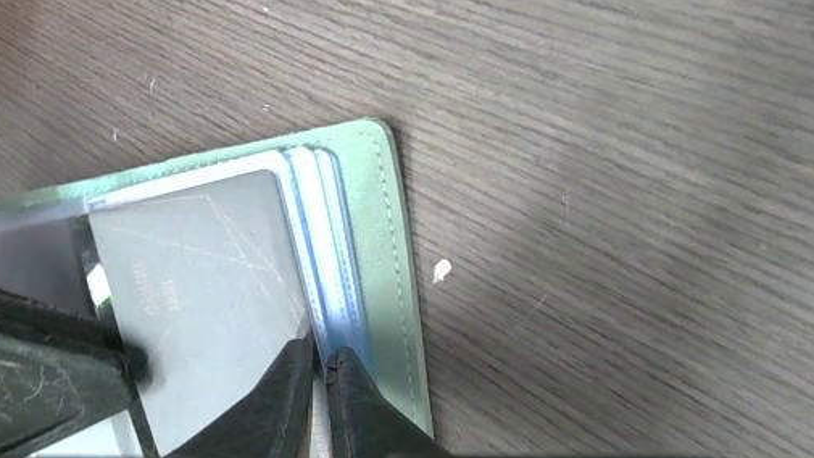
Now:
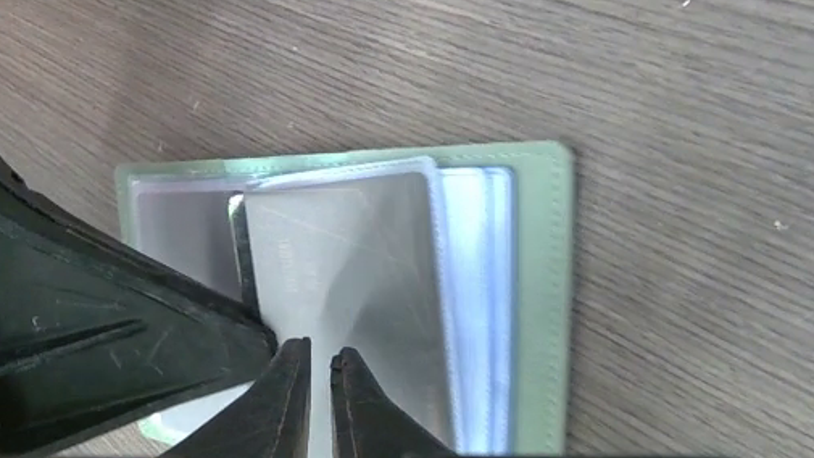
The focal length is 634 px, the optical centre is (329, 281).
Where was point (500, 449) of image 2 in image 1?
out of view
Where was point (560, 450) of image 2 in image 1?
out of view
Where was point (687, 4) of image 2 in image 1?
out of view
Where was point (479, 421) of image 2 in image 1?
out of view
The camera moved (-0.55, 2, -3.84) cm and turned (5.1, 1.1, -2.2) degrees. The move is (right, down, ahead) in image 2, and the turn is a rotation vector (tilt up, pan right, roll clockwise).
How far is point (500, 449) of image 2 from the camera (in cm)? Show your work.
Match in image 1: out of view, so can't triangulate
Estimated depth ≈ 16.8 cm
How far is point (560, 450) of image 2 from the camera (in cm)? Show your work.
Match in image 1: out of view, so can't triangulate
Estimated depth ≈ 16.0 cm
